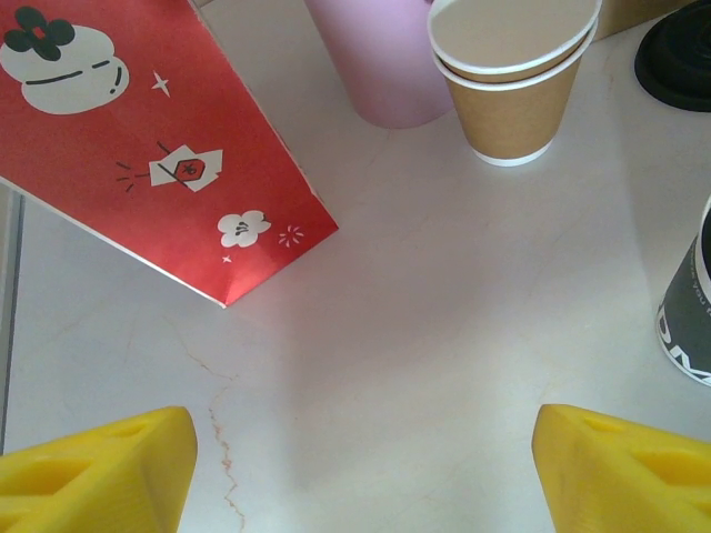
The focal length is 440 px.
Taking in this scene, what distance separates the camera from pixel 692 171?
0.27 meters

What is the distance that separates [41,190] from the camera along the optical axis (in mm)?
195

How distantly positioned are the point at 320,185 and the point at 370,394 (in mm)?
172

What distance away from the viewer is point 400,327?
0.29 m

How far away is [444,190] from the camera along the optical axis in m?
0.32

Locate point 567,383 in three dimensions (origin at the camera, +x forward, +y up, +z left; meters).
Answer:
(0.247, -0.067, -0.120)

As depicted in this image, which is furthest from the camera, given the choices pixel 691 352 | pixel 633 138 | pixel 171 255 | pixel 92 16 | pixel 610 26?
pixel 610 26

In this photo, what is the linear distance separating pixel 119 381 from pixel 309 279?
0.574ft

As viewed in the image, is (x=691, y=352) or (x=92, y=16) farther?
(x=691, y=352)

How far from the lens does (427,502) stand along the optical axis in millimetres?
246

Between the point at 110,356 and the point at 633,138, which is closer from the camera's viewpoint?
the point at 633,138

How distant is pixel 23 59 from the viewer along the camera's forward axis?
157 mm

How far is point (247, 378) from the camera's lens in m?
0.31

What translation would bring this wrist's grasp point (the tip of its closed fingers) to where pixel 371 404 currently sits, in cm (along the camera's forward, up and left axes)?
(18.3, -5.3, -0.8)

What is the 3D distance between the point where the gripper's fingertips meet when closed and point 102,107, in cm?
17.3

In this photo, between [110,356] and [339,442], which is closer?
[339,442]

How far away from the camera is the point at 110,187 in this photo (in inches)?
8.34

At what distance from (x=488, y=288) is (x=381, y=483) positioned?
0.14 metres

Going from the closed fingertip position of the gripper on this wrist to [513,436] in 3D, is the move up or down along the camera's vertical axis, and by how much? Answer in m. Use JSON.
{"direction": "down", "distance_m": 0.062}

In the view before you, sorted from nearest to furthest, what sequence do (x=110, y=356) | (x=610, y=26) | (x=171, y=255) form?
(x=171, y=255)
(x=610, y=26)
(x=110, y=356)

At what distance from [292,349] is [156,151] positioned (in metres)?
0.16

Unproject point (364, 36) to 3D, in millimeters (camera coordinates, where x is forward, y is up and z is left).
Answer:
(280, 148, -6)

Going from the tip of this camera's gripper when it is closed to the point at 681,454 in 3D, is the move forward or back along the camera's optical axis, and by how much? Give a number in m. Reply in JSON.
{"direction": "back", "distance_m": 0.023}

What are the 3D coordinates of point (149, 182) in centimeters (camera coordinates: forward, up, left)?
(22.2, 4.2, 10.5)

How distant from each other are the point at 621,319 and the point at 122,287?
0.38 meters

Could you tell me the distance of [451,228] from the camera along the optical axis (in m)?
0.31

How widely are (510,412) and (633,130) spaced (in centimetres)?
20.6
